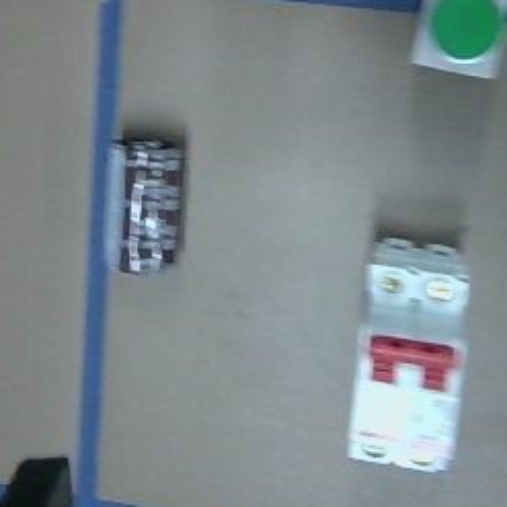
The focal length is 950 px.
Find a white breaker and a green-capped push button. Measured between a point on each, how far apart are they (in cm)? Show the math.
White breaker: pixel (409, 339), depth ≈ 35.2 cm
Green-capped push button: pixel (464, 21), depth ≈ 34.6 cm
Offset across the image ≈ 11.9 cm
Depth offset = 35.2 - 34.6 = 0.6 cm
Straight-line distance = √(offset across the image² + depth offset²) = √(11.9² + 0.6²) = 11.9 cm
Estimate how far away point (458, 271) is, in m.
0.37
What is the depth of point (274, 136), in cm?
39.1
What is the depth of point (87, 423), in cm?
41.8
